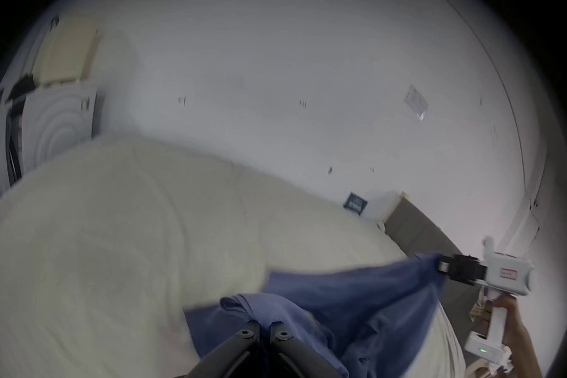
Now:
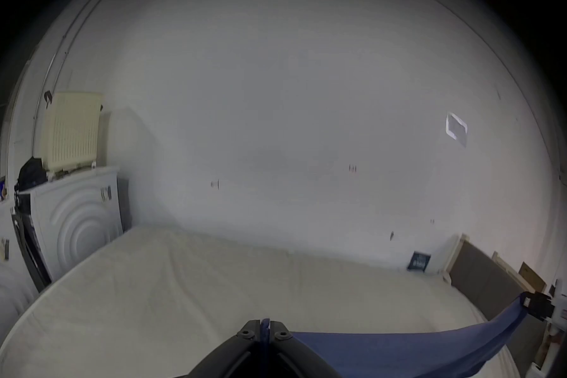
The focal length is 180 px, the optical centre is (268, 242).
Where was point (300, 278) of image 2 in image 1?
[238, 176]
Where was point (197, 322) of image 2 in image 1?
[146, 180]
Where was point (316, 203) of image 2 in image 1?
[266, 126]
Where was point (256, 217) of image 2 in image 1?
[211, 130]
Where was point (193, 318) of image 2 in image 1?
[144, 178]
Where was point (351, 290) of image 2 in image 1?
[280, 194]
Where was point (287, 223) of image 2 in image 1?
[237, 139]
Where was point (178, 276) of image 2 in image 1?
[137, 157]
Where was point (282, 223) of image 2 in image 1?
[233, 139]
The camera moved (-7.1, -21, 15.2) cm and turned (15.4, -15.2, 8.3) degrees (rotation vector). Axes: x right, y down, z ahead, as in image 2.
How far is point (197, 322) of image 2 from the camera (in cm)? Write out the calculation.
Same point in image 1: (146, 180)
Lens distortion: too large to triangulate
Depth ≈ 40.4 cm
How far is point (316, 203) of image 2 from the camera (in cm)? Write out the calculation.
Same point in image 1: (266, 126)
Lens distortion: too large to triangulate
Depth ≈ 82.3 cm
